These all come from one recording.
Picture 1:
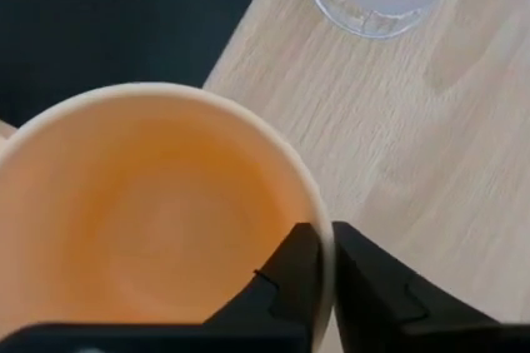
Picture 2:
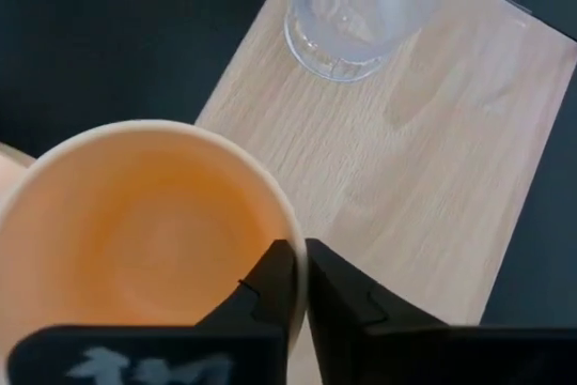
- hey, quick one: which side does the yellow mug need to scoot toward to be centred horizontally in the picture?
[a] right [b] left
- a
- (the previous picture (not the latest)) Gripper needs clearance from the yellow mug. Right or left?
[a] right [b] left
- a
